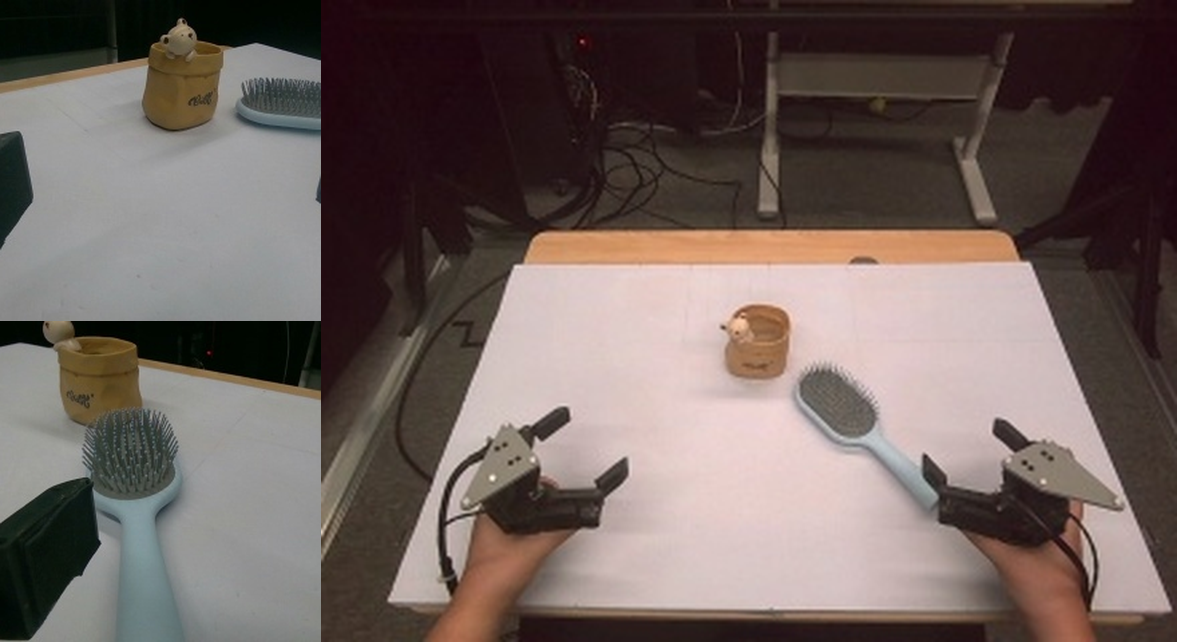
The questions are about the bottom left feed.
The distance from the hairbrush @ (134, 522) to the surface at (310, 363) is 164.2 centimeters.
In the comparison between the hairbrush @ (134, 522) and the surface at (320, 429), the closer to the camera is the hairbrush @ (134, 522).
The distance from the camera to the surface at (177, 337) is 159.8 centimeters.
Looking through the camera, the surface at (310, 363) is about 144.7 centimeters away.
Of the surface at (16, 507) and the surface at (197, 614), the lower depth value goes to the surface at (197, 614).
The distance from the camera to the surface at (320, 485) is 22.8 centimeters.
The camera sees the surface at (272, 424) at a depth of 31.9 centimeters.
